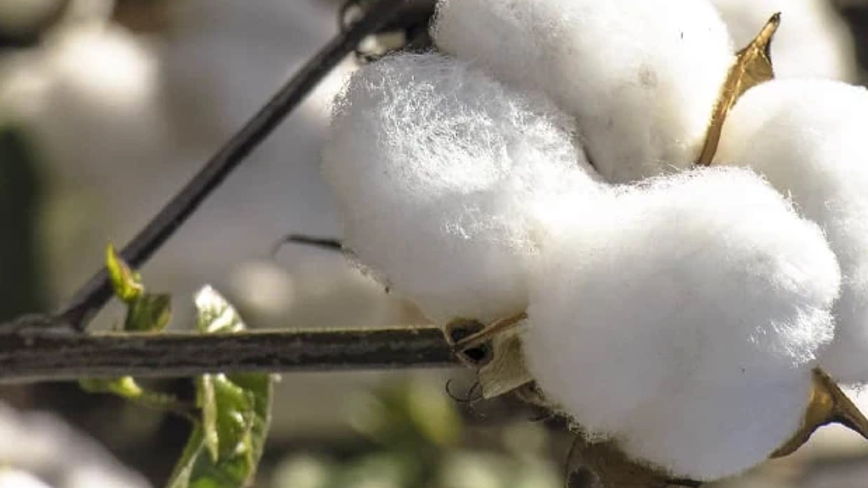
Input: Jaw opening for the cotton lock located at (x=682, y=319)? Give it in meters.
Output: 0.035
